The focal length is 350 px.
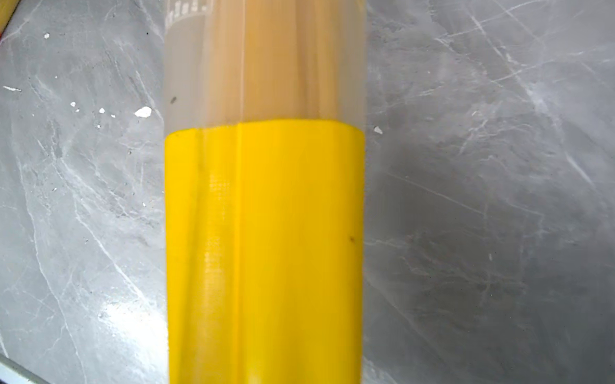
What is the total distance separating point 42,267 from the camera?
0.24 meters

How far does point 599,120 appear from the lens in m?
0.25

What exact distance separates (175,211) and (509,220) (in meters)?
0.23

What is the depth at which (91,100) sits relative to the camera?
25.8cm

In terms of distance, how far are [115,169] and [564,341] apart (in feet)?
1.01

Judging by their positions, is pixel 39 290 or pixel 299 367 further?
pixel 39 290

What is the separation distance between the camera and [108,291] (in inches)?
9.36

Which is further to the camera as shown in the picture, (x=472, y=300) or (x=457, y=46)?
(x=457, y=46)

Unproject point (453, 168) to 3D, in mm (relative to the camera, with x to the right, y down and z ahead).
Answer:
(93, -16, 244)

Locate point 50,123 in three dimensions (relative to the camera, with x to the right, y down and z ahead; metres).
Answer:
(-0.210, -0.052, 0.256)

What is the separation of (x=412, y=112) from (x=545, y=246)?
0.11 metres

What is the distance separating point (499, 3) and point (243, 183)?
0.886 feet

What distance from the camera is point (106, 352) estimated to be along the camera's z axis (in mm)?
232

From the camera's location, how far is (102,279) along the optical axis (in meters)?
0.24

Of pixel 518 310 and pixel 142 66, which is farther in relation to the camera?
pixel 142 66

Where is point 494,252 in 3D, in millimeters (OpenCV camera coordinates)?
(113, 34, 237)

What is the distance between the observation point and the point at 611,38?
0.26 m

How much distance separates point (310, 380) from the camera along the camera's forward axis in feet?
0.21

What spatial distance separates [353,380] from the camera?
0.07m

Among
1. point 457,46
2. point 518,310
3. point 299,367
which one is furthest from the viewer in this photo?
point 457,46

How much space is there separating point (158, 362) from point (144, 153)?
13.8 cm

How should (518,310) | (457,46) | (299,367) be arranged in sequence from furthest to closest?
(457,46)
(518,310)
(299,367)

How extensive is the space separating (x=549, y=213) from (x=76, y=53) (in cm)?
36.4
